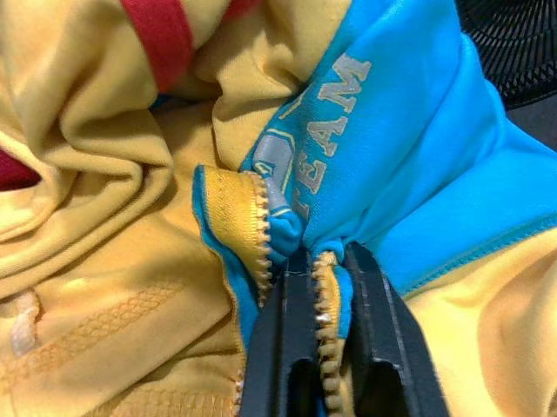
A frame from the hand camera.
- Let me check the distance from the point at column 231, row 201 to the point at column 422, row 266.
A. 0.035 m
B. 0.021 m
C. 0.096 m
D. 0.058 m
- D
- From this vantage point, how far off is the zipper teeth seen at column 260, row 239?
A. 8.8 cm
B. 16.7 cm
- A
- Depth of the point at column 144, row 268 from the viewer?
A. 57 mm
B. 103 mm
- B
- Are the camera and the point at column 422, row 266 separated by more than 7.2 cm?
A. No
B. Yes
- B
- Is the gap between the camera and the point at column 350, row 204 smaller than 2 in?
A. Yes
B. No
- B
